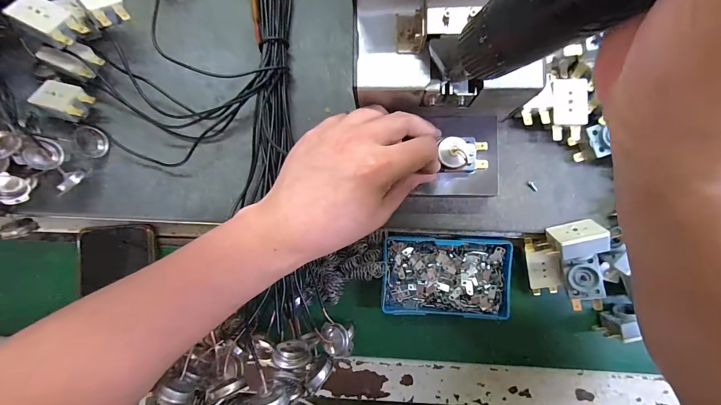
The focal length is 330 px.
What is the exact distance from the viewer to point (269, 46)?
285 millimetres

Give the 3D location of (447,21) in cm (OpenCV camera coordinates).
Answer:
(5.2, -10.8, 19.4)

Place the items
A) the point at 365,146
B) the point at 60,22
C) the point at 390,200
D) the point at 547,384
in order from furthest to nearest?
the point at 547,384 → the point at 60,22 → the point at 390,200 → the point at 365,146

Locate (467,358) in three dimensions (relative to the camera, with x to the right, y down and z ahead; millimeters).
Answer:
(107, 156, 324)

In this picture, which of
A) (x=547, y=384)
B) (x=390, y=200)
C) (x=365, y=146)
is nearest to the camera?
(x=365, y=146)

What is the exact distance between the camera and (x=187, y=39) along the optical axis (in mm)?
318

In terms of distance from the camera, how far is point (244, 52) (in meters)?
0.315

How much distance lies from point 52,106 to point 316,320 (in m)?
0.302

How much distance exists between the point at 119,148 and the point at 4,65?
137mm

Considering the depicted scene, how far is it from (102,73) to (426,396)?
427 millimetres

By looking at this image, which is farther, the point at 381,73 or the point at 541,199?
the point at 541,199

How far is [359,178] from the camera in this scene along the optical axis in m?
0.200

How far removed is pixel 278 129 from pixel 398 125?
4.85 inches

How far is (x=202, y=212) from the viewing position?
0.303m

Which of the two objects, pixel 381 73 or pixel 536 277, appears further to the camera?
pixel 536 277

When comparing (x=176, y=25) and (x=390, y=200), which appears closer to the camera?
(x=390, y=200)

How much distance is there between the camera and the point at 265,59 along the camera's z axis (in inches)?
11.23

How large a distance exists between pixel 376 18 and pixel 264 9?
0.126 m

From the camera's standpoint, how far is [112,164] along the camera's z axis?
1.001 ft

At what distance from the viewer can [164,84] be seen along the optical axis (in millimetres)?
304

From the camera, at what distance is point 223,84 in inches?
12.26

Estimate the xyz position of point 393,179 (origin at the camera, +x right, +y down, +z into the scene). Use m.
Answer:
(0.021, -0.015, 0.206)

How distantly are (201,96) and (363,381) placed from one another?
0.314 m
